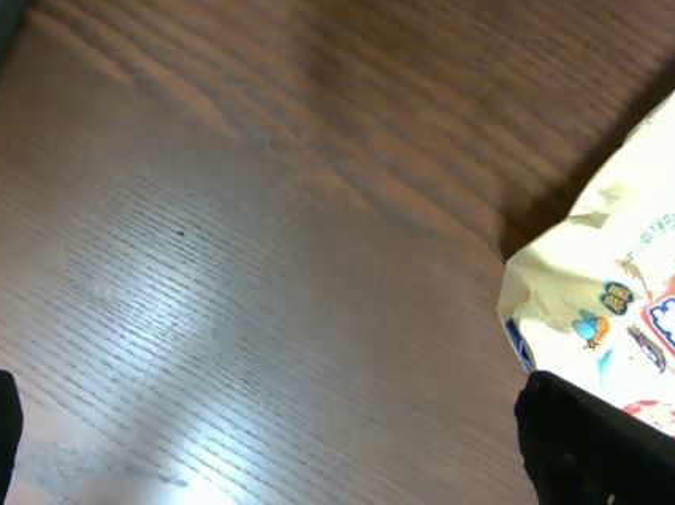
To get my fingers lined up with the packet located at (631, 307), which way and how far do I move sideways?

About 6.4 inches to the right.

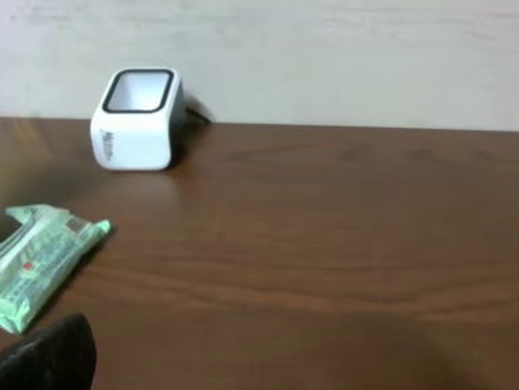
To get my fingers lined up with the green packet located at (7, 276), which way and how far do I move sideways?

About 8.2 inches to the left.

